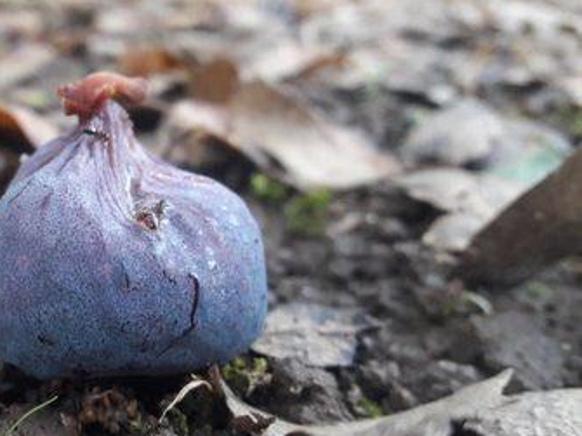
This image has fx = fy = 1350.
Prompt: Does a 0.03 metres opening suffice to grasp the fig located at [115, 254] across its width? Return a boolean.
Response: false

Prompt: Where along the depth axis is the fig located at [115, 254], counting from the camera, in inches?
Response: It's 8.1 inches away.

